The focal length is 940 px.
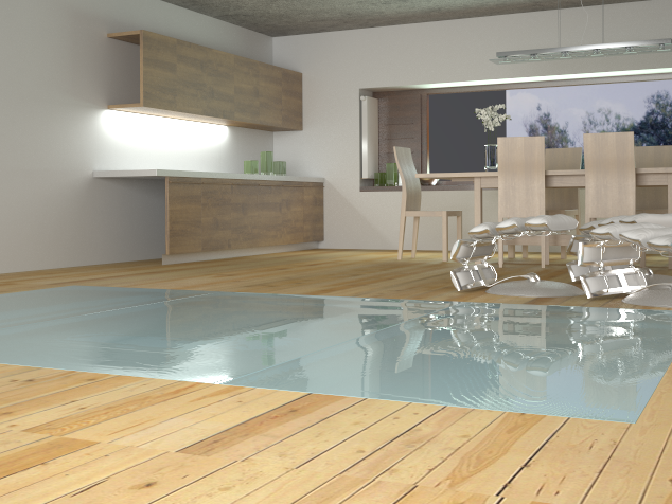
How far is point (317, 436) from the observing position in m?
2.07

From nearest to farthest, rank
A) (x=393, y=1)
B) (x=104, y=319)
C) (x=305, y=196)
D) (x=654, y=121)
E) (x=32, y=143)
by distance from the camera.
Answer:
(x=104, y=319), (x=32, y=143), (x=393, y=1), (x=654, y=121), (x=305, y=196)

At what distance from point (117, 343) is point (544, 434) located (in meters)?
1.83

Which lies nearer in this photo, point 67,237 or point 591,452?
point 591,452

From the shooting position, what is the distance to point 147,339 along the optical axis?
139 inches

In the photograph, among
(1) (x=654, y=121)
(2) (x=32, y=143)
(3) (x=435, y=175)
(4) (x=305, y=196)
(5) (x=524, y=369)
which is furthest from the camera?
(4) (x=305, y=196)

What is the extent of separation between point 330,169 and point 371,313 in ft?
20.9

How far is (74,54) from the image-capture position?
7617 mm

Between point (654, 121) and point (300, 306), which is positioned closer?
point (300, 306)

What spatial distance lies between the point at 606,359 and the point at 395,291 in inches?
94.3

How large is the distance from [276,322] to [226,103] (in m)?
5.45

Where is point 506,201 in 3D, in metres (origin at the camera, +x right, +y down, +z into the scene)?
(1.33, -0.40, 7.42)

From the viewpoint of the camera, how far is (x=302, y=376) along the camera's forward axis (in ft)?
9.13

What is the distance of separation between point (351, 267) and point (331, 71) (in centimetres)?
371

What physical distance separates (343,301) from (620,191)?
9.99 feet

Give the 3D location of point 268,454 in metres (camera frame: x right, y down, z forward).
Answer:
(-0.14, 0.41, 1.92)

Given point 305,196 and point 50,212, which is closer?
point 50,212

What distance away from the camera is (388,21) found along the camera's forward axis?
996cm

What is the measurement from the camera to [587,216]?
23.4ft

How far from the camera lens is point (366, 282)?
6084 mm

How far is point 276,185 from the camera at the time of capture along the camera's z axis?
9.57 m

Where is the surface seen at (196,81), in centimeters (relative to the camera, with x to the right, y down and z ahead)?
(-130, -159, 863)

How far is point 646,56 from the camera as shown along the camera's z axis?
915cm
